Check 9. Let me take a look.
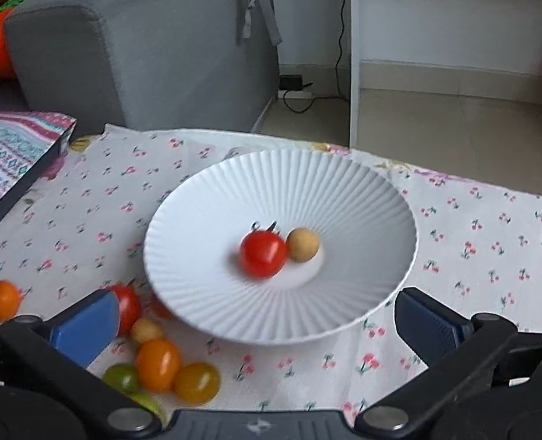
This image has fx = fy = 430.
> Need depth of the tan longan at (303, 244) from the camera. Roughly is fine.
About 14in.
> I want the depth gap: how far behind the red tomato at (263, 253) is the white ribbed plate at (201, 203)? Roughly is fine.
Depth difference is 2in.
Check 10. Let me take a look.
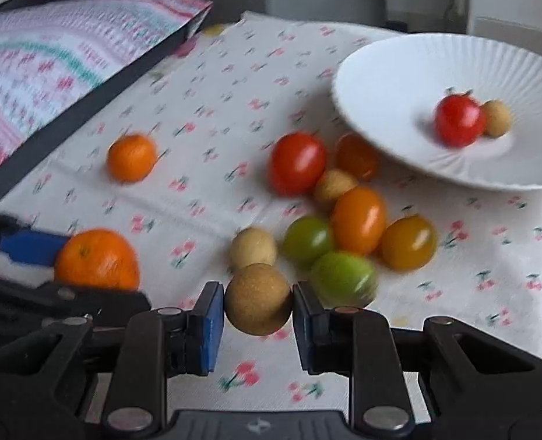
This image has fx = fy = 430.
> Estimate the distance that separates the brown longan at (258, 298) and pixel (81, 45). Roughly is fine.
Roughly 15in in a straight line.
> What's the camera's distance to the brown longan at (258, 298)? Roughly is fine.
Close to 5in.
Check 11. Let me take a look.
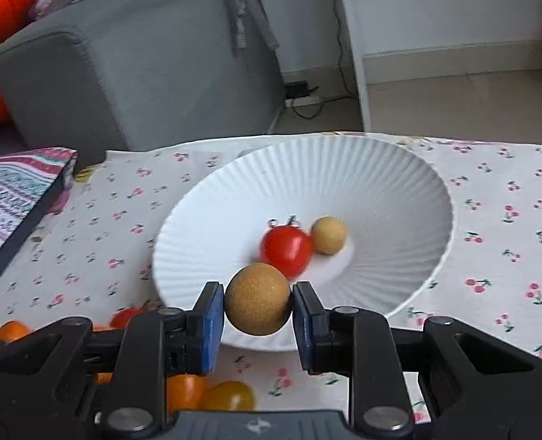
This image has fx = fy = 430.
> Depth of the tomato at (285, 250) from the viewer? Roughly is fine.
Maybe 12in.
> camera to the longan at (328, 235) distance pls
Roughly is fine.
I'd estimate 12in.
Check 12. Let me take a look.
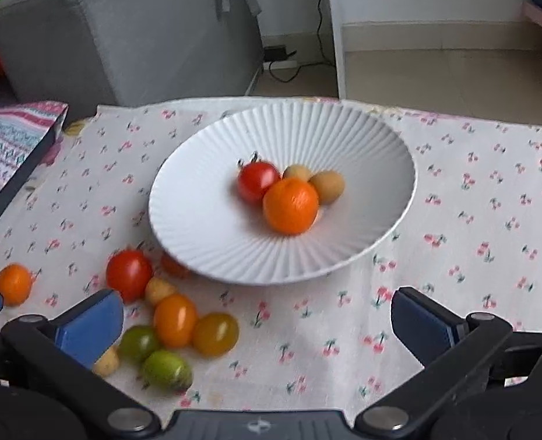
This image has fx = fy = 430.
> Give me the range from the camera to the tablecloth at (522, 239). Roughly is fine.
Roughly 12in.
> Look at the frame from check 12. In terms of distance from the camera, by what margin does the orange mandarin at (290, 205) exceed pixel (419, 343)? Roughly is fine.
Close to 8in.
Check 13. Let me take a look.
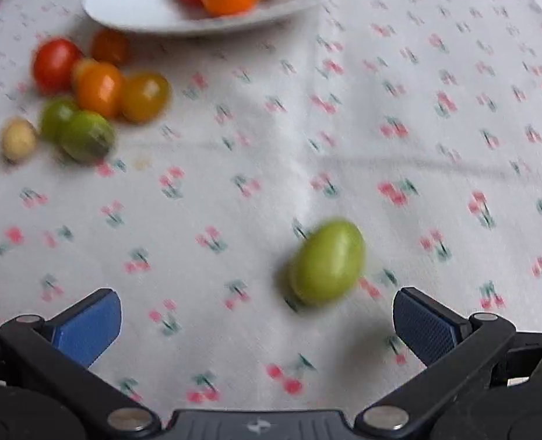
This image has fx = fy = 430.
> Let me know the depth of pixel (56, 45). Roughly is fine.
It's roughly 10in from the lens.
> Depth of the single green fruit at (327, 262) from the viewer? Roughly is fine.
It's 6in away.
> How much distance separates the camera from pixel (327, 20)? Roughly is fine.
The depth is 12in.
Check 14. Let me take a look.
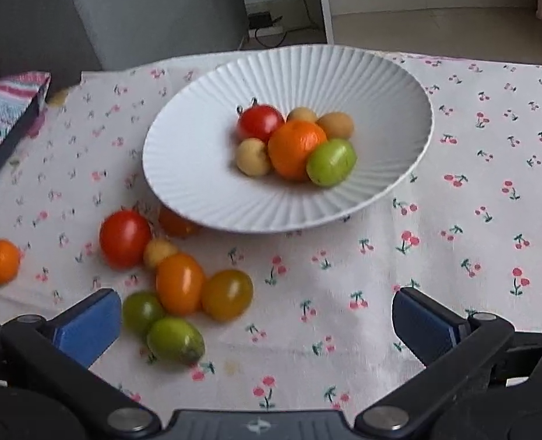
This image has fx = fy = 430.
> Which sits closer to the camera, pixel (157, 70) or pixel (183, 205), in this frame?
Pixel (183, 205) is in front.
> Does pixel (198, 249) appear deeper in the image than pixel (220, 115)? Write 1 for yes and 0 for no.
0
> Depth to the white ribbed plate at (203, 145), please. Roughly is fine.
Looks like 13in.
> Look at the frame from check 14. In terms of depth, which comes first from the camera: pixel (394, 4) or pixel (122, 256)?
Looks like pixel (122, 256).
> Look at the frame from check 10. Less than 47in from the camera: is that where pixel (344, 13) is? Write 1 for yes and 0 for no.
1
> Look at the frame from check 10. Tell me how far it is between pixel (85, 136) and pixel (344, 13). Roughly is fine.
~23in
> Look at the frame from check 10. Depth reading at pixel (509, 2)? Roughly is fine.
Maybe 42in.
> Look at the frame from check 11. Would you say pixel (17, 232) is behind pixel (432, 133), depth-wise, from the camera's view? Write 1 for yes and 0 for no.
0
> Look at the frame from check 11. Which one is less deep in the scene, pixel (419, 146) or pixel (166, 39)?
The nearer one is pixel (419, 146).
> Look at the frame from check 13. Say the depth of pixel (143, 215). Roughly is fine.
8in or so.
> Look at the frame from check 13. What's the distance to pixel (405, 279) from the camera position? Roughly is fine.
Pixel (405, 279) sits about 7in away.
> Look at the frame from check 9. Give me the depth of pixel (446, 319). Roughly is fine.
It's about 4in away.
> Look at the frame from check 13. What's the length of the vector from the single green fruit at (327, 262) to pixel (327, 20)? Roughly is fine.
Just about 9in.
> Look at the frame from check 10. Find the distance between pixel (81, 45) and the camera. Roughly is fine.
The camera is 15in from pixel (81, 45).
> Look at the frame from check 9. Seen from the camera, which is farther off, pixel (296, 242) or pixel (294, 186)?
pixel (294, 186)
